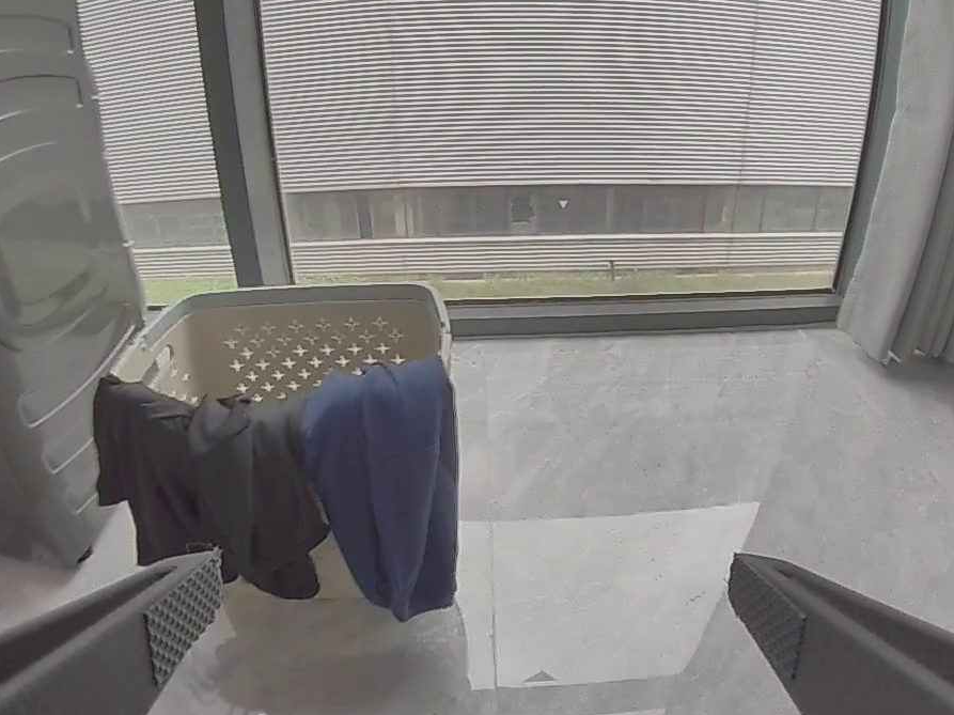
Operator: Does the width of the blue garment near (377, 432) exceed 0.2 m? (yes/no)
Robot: no
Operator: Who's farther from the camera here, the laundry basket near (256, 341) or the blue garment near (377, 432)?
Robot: laundry basket
